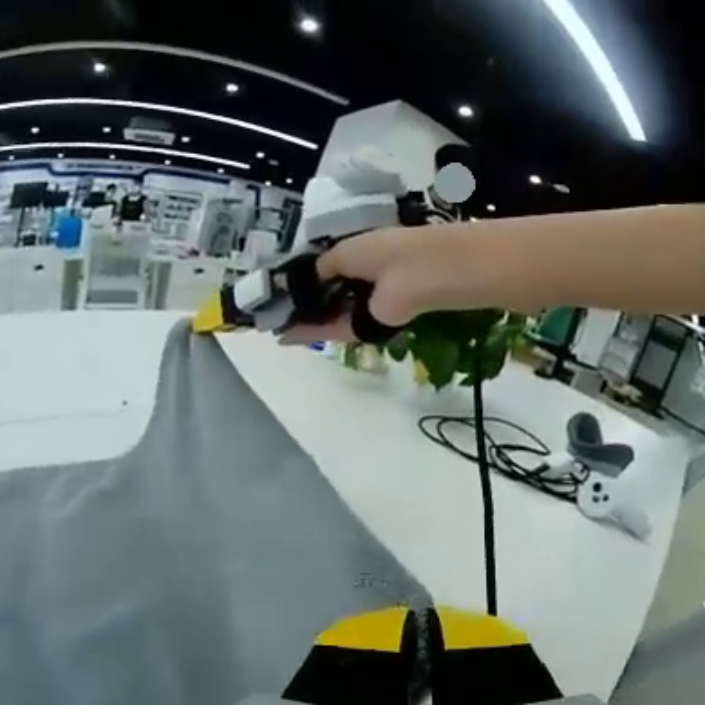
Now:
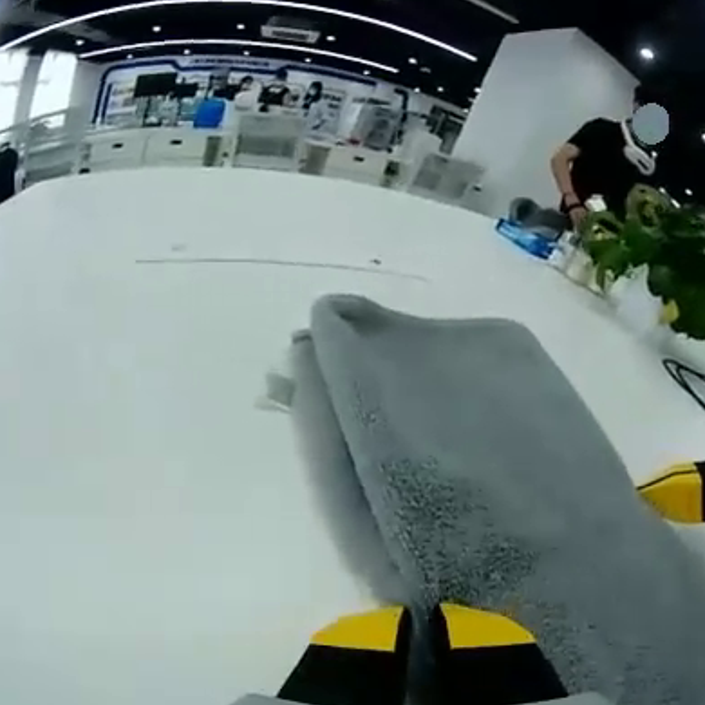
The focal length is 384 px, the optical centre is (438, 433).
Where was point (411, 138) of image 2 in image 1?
[251, 239]
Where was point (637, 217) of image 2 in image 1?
hidden
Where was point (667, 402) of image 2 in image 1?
[391, 460]
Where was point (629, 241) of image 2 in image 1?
hidden
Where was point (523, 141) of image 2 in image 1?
hidden
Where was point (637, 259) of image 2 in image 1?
hidden
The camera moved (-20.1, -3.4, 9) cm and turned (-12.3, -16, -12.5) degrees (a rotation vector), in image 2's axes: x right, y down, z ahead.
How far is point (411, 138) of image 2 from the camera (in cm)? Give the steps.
Same point in image 1: (251, 239)
Lens distortion: too large to triangulate
Depth: about 249.0 cm
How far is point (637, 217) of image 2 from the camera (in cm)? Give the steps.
Same point in image 1: hidden, so can't triangulate
Depth: about 53.5 cm
